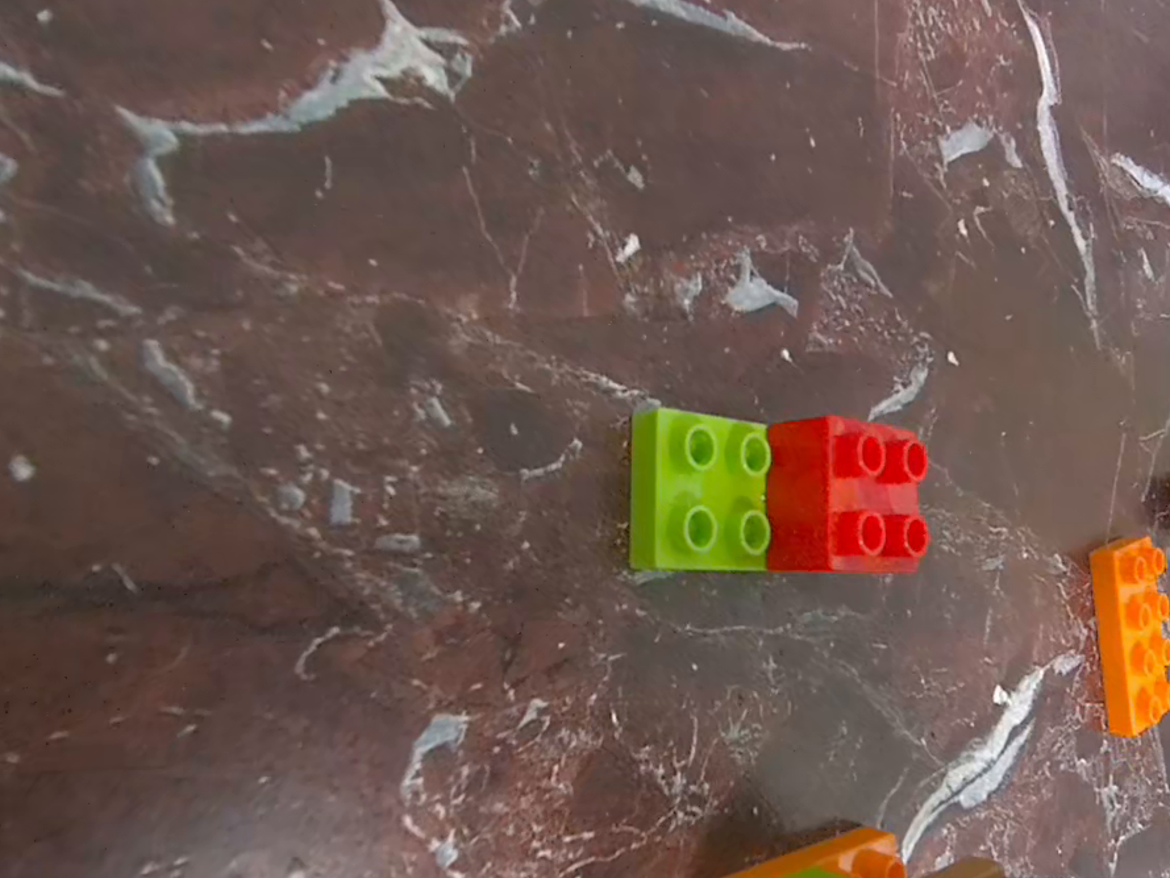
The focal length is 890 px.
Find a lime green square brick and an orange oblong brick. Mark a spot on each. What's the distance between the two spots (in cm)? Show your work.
Lime green square brick: pixel (694, 456), depth ~ 18.9 cm
Orange oblong brick: pixel (1133, 608), depth ~ 32.2 cm
Offset in the image plane ~ 17.0 cm
Depth offset = 32.2 - 18.9 = 13.3 cm
Distance = sqrt(offset in the image plane**2 + depth offset**2) = sqrt(17.0**2 + 13.3**2) = 21.6 cm
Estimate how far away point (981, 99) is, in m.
0.290
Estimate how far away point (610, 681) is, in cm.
18.5
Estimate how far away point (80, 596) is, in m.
0.127
